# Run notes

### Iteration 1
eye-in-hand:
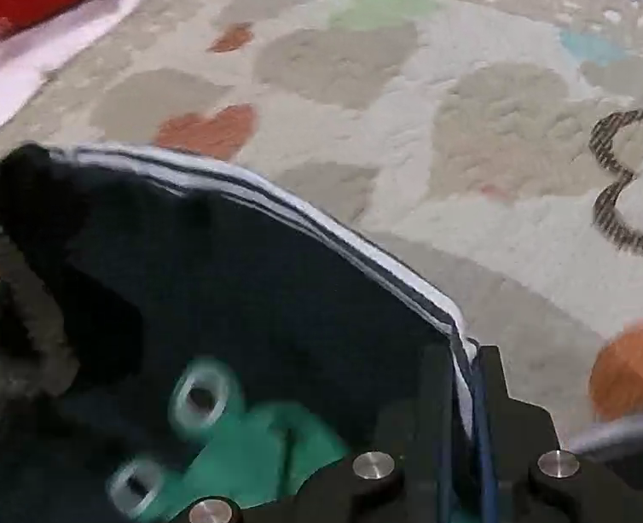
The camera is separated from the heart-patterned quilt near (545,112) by 11 inches.
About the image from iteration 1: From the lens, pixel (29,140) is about 18 inches away.
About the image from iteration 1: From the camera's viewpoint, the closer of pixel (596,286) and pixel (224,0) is pixel (596,286).

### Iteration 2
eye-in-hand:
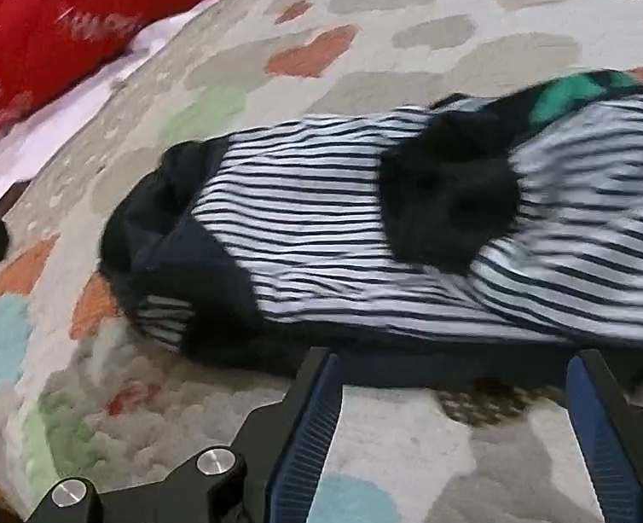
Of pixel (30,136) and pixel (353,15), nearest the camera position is pixel (353,15).
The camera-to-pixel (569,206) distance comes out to 7 inches.

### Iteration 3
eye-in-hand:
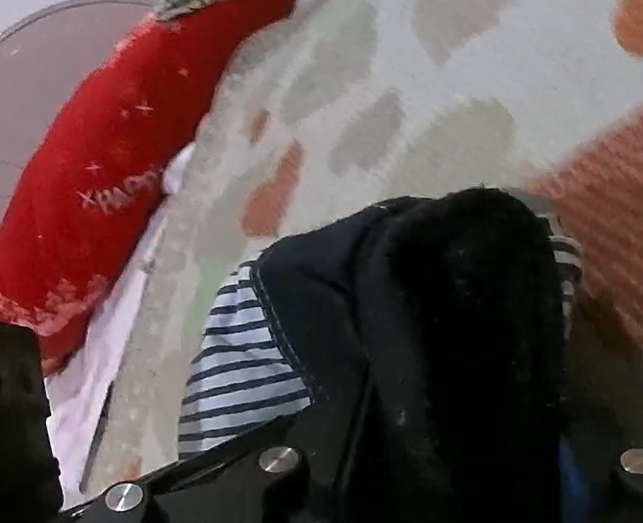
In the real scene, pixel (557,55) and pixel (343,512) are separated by 8 inches, point to point.
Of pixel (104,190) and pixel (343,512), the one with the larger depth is pixel (104,190).
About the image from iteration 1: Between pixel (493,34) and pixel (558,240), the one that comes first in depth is pixel (558,240).
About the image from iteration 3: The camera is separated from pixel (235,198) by 19 inches.
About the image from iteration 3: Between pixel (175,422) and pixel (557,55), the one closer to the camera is pixel (557,55).
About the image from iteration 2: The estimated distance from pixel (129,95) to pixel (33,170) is 6 inches.
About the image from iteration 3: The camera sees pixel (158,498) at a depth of 3 inches.
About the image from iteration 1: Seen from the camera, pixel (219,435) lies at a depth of 8 inches.
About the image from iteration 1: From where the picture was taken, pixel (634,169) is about 10 inches away.
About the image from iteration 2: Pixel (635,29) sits 11 inches from the camera.
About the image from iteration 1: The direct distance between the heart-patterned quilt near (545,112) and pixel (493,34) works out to 4 inches.
